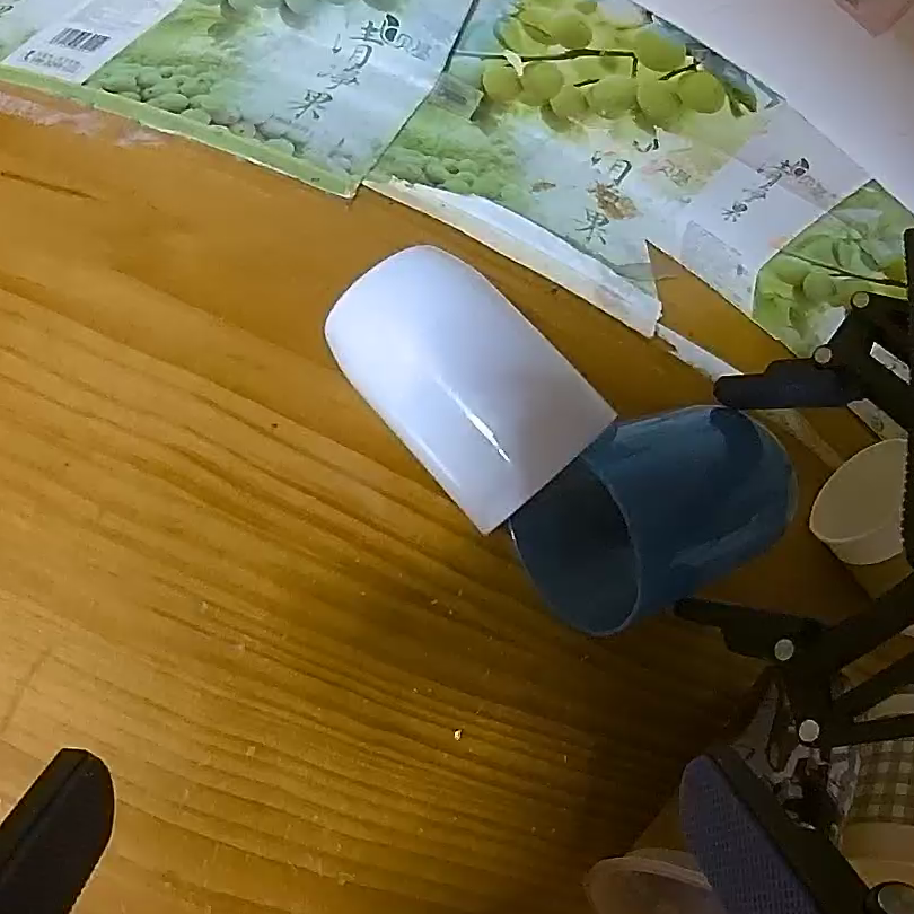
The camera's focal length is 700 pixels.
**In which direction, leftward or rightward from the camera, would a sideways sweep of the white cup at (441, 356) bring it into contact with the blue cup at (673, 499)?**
rightward

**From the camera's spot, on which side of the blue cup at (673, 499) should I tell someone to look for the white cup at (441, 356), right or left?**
left

